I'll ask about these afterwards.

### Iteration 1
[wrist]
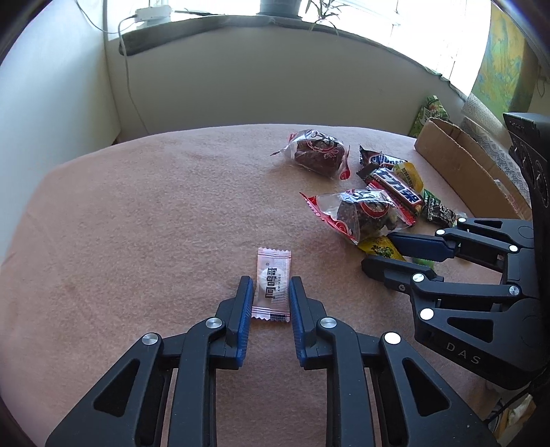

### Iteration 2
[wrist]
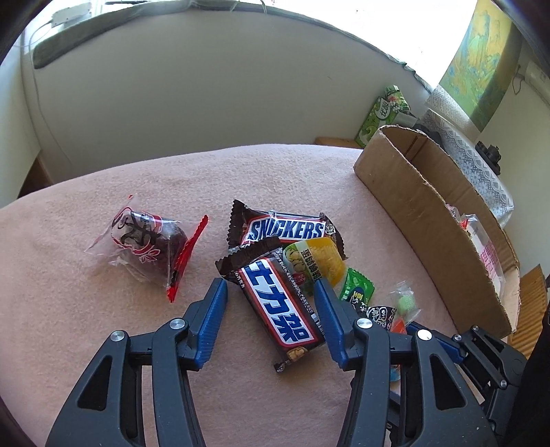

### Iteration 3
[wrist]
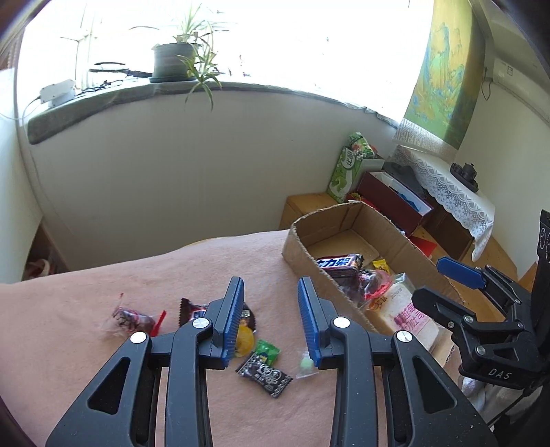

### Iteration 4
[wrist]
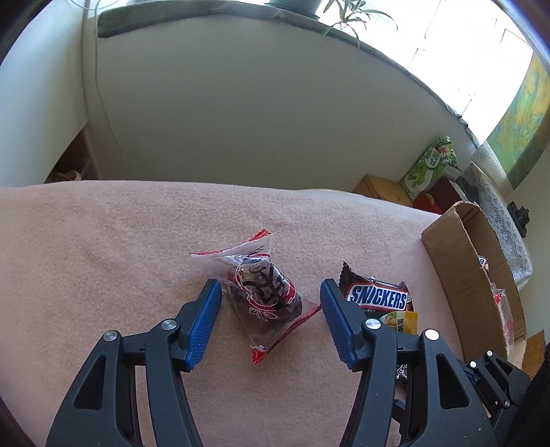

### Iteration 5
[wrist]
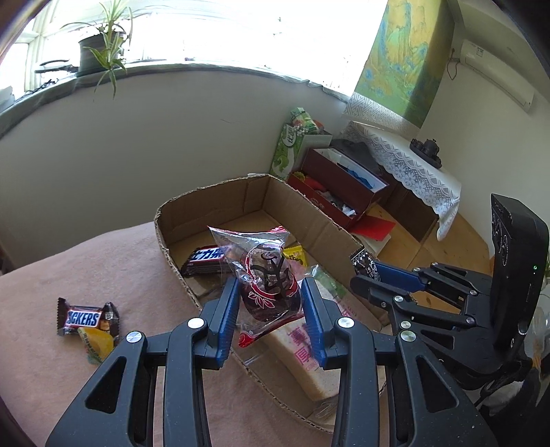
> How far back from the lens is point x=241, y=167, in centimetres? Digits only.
79.7
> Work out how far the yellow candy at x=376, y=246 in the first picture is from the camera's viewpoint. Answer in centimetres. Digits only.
13.9
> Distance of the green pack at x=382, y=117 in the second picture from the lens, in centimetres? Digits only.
66.5
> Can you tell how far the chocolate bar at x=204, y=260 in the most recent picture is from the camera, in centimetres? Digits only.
19.4
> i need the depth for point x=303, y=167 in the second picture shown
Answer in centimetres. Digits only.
19.9
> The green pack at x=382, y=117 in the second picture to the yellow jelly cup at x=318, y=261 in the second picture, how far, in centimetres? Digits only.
81.5
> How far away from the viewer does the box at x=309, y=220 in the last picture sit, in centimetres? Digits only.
26.1
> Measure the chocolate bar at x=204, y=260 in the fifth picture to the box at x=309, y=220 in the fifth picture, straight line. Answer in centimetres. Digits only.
13.6
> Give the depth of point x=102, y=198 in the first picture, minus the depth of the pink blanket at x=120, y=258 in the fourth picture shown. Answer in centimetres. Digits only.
4.2
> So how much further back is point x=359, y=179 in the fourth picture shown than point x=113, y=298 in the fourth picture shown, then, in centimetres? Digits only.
66.4
